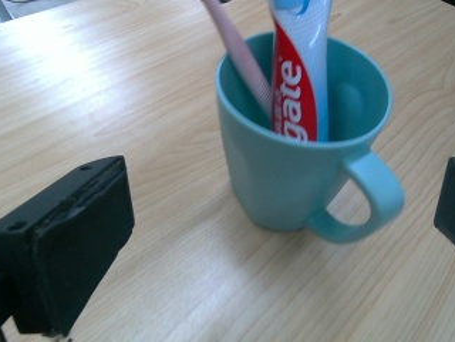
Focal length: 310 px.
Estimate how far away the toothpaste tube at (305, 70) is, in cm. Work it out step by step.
Actual size ≈ 2.5 cm
Edges: (273, 70), (326, 70)
Size in pixels = 326 - 273 = 53 px
Depth = focal length × actual size / size in pixels = 310 × 2.5 / 53 = 14.6 cm
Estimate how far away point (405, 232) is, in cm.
21.9
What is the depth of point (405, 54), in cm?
35.0
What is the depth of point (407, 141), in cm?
27.1
